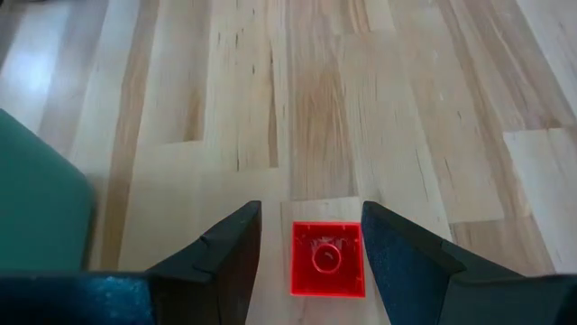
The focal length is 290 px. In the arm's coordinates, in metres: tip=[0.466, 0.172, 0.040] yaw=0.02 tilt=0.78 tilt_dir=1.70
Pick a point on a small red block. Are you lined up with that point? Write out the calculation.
Small red block: at (327, 271)
Spot straight below the gripper: (319, 230)
Offset right in the image ≈ 0.003 m
Offset up in the image ≈ -0.018 m
Image right, in the arm's axes = (cos(yaw), sin(yaw)) = (cos(0.02), sin(0.02)) = (1.000, 0.020)
Image up, in the arm's axes = (-sin(yaw), cos(yaw)) = (-0.020, 1.000)
Move = offset right × image right + offset up × image up = 0.003 × (1.000, 0.020) + (-0.018) × (-0.020, 1.000) = (0.003, -0.018) m
Target = tip + move = (0.466, 0.172) + (0.003, -0.018) = (0.469, 0.154) m
Length of the move = √(0.003² + (-0.018)²) = 0.018 m
Lined up (within 0.02 m)? 0.018 < 0.02, so yes
